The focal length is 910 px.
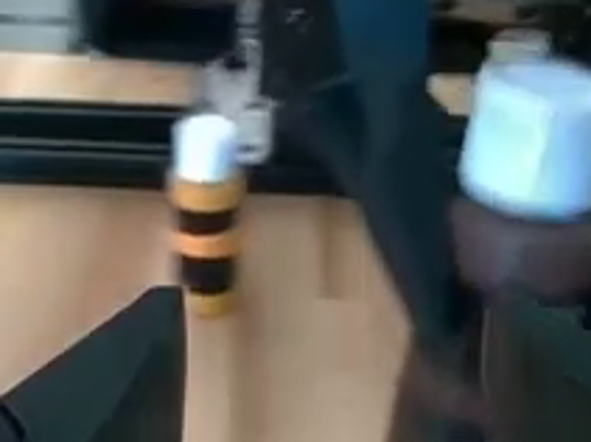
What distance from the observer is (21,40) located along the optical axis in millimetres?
2567

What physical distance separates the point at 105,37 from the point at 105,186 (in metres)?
0.34

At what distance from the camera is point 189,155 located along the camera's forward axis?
0.41m

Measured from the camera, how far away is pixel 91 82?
636mm

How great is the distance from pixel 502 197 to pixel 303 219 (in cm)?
36.6

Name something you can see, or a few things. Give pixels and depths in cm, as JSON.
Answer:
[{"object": "cap", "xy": [544, 132], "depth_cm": 15.8}]

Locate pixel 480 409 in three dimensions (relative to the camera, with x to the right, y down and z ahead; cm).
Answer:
(3.5, 3.6, 17.9)

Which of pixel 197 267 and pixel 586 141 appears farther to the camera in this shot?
pixel 197 267

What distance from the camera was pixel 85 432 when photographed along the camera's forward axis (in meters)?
0.07

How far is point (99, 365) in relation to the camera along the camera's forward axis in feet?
0.28

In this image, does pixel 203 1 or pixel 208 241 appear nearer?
pixel 203 1

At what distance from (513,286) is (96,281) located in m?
0.34

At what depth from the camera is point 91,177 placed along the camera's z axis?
540 mm

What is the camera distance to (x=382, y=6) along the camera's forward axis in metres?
0.17

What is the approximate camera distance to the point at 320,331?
0.45 m

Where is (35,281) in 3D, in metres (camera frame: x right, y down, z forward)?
(-0.136, 0.031, 0.469)

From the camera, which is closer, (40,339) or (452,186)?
(452,186)

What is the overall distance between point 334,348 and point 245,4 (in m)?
0.26
